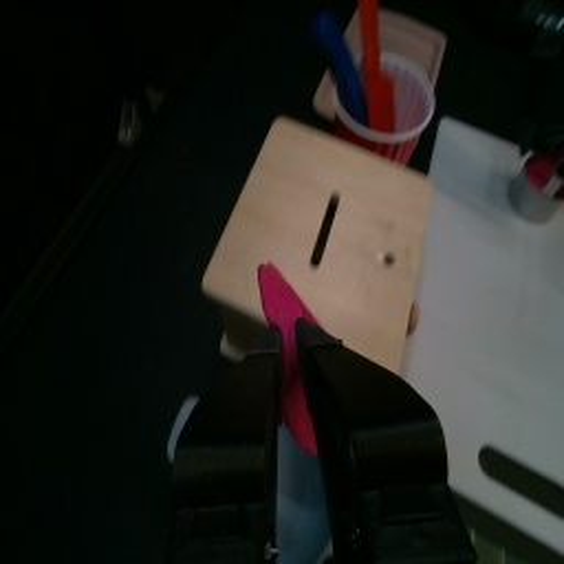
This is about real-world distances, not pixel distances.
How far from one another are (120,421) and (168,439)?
51 millimetres

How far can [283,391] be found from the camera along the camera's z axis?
13.1 cm

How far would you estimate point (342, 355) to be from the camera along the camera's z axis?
0.105m

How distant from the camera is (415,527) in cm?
6.6

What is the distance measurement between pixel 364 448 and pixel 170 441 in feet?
0.973

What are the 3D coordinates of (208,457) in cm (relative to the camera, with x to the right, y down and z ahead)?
(-1.5, 2.7, 7.1)

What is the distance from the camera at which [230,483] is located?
0.230 ft

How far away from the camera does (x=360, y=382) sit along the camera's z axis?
0.089 metres

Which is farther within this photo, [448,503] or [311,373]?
[311,373]

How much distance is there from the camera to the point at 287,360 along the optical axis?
136 mm

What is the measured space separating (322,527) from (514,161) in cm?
40.5

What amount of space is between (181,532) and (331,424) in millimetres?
42

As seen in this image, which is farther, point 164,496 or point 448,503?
point 164,496

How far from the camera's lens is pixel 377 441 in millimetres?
72

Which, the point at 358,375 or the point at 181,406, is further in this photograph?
the point at 181,406

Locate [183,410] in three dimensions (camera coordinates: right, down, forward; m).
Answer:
(-0.095, 0.093, 0.335)

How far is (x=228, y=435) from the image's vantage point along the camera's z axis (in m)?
0.074
